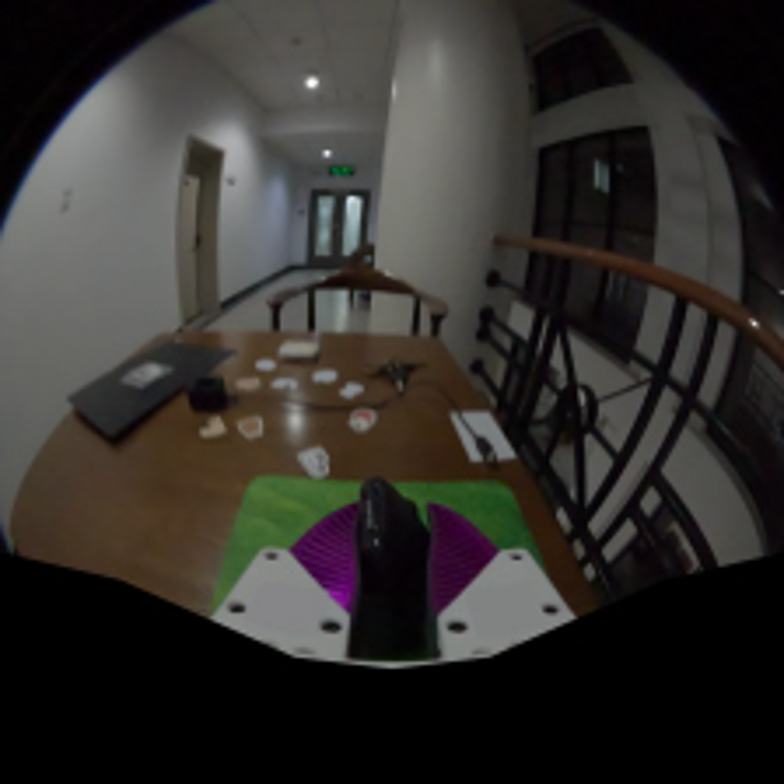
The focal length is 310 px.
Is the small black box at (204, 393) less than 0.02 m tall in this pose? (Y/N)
N
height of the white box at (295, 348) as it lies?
0.019 m
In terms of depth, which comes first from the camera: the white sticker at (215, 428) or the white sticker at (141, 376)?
the white sticker at (215, 428)
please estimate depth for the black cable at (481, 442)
0.354 m
